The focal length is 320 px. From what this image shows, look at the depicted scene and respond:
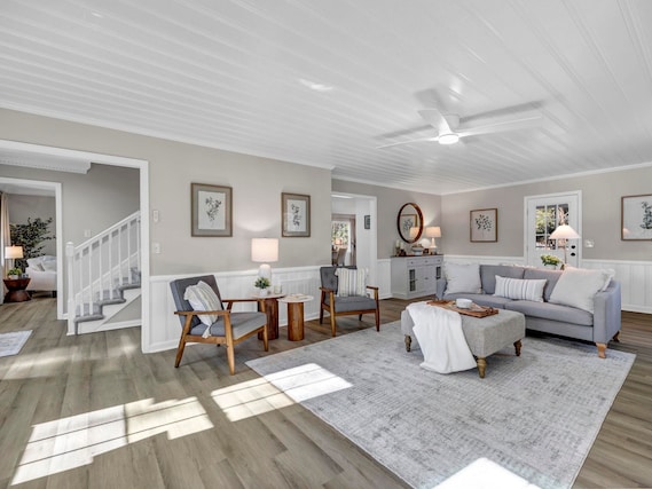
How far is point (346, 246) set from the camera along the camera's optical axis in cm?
1042

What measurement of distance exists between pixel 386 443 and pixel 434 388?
906mm

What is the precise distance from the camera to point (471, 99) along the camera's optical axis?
2.80 m

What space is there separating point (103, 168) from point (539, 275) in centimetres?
715

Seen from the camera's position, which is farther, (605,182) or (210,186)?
(605,182)

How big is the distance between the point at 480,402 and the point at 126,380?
10.1 ft

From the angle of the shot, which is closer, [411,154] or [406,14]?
[406,14]

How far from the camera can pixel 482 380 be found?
9.41 feet

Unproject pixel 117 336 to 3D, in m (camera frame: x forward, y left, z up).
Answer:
(4.42, 2.83, -1.24)

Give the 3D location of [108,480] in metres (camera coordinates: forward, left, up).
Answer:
(1.74, 1.16, -1.26)

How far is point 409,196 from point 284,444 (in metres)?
6.37

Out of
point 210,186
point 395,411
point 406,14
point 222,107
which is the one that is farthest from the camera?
point 210,186

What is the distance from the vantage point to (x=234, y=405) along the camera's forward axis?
8.25 feet

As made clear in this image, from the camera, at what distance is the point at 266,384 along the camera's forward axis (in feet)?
9.44

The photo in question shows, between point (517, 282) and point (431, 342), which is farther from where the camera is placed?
point (517, 282)

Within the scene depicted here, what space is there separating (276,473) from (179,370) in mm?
1835

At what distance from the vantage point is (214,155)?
4175mm

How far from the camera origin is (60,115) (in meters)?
3.16

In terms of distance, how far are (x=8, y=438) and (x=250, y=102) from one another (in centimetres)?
300

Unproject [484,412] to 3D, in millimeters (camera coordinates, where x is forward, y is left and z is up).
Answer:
(2339, -1157, -1230)

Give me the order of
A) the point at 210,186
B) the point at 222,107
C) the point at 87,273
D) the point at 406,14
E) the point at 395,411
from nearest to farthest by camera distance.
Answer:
the point at 406,14 < the point at 395,411 < the point at 222,107 < the point at 210,186 < the point at 87,273

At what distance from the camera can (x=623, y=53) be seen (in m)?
2.14

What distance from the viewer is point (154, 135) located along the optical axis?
12.2 ft
